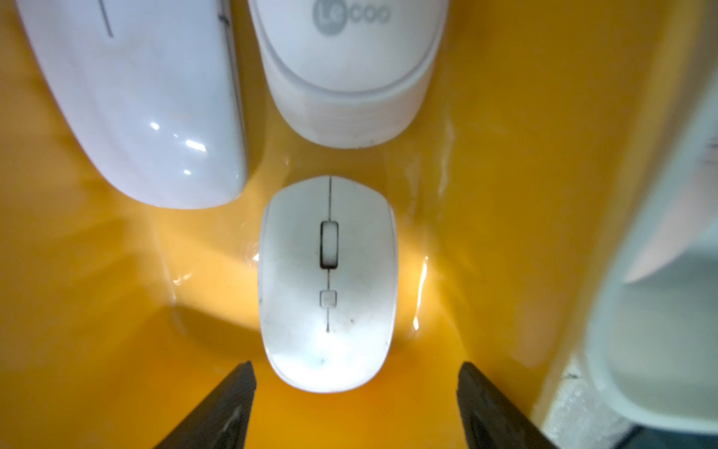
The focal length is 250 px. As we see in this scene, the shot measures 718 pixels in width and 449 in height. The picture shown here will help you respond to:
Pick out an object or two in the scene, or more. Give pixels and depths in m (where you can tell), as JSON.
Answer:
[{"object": "grey scroll wheel", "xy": [329, 246], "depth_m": 0.097}, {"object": "cream mouse", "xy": [346, 58], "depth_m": 0.073}, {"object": "yellow plastic tub", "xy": [505, 194]}, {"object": "glossy white flat mouse", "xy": [147, 109], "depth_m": 0.086}]

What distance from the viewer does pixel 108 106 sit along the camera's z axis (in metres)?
0.085

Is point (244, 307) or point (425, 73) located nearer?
point (425, 73)

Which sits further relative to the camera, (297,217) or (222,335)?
(222,335)

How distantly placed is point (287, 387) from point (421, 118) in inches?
5.99

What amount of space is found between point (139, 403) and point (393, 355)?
0.127 meters

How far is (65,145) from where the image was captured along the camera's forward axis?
0.100 meters

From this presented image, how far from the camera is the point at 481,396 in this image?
77 millimetres

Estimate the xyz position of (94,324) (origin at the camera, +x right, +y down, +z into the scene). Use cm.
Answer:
(-11.4, 3.9, 11.0)

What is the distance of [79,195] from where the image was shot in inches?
4.08

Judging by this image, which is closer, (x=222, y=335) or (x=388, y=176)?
(x=388, y=176)

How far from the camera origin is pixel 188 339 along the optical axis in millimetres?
143

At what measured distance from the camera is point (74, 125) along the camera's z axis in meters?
0.088

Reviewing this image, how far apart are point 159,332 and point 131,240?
4.9 cm

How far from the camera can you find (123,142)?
90mm

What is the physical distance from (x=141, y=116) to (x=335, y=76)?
69 mm

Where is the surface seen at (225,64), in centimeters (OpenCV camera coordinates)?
(-4.4, -5.2, 8.5)

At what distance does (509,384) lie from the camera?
0.085m
